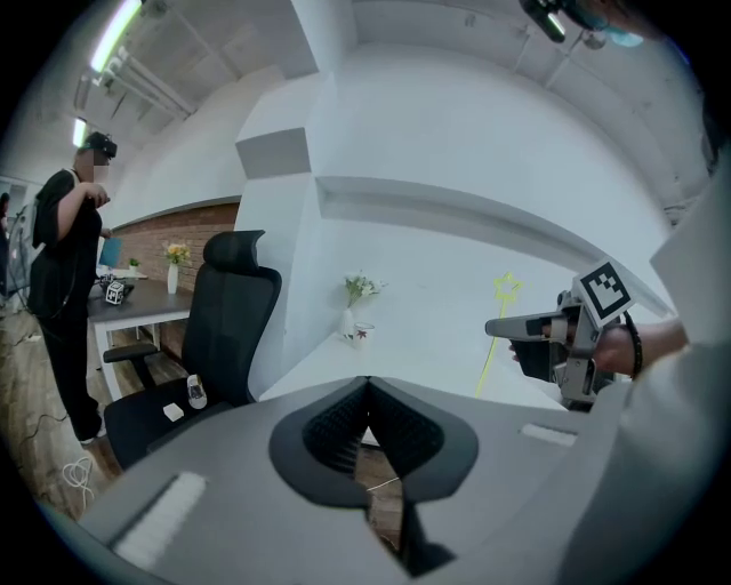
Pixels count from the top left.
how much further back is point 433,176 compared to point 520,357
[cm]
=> 45.4 cm
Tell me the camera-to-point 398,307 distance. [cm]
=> 82.8 cm
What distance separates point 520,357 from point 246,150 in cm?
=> 119.7 cm
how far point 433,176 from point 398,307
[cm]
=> 62.8 cm
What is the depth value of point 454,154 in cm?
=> 62.7 cm
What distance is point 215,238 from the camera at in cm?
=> 57.1 cm
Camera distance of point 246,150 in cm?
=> 59.8 cm
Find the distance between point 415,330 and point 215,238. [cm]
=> 99.9 cm
